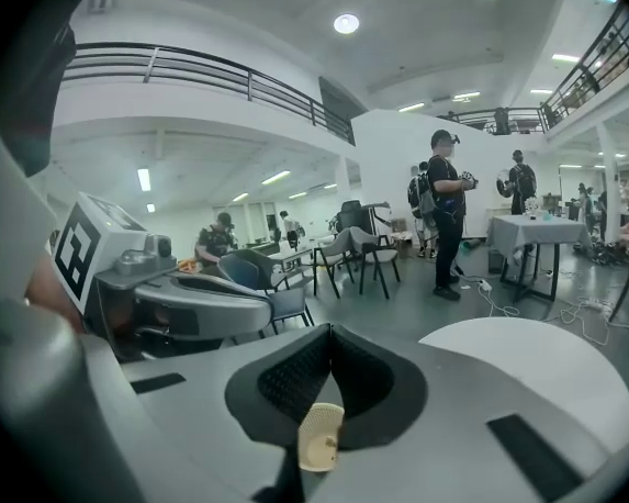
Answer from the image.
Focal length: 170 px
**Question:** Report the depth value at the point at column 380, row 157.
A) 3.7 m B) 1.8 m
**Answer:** A

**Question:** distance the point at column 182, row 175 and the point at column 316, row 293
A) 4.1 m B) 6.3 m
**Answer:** A

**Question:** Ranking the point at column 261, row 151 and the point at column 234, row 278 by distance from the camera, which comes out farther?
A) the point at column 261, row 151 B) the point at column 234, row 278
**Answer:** A

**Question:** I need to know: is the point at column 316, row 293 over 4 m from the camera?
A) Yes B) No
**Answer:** B

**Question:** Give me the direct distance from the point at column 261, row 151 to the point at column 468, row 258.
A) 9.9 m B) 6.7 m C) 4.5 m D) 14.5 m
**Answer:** C

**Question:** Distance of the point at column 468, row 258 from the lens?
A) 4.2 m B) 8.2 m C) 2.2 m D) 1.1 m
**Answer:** C

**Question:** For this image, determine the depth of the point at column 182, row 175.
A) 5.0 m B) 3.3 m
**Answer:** B

